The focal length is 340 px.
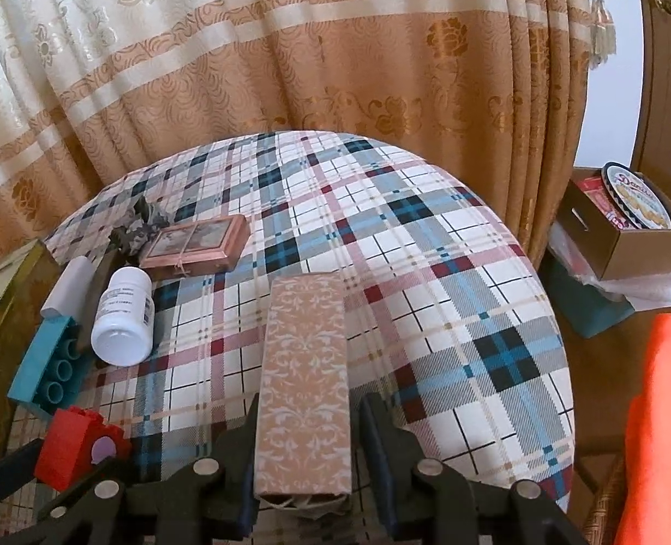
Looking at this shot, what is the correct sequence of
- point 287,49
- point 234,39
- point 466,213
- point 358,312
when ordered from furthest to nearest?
point 287,49, point 234,39, point 466,213, point 358,312

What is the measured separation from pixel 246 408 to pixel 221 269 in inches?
3.86

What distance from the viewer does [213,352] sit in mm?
157

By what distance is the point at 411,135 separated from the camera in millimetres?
557

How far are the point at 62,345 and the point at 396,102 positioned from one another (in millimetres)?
562

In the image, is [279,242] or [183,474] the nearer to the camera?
[183,474]

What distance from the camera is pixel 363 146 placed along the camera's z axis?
278 mm

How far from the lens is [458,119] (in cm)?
56.9

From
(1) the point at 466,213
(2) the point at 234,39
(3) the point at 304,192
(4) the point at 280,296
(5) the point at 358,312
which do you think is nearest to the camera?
(4) the point at 280,296

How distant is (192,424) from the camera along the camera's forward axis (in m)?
0.13

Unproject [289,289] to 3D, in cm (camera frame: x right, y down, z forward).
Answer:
(-1.6, 0.6, 11.3)

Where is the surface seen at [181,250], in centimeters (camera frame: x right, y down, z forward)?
(-10.0, -1.7, 20.3)

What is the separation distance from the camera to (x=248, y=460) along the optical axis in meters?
0.07

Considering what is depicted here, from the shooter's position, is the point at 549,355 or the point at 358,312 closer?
the point at 549,355

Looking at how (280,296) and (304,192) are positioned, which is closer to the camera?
(280,296)

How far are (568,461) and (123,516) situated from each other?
0.14 m

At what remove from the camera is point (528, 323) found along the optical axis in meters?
0.13

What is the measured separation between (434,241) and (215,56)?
366mm

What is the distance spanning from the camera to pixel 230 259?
0.20 m

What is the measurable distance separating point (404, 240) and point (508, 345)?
8.2 centimetres

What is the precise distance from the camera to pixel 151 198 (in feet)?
1.06

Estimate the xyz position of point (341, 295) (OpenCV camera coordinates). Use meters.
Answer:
(0.002, 0.008, 0.111)

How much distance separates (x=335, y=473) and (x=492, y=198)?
0.64 meters
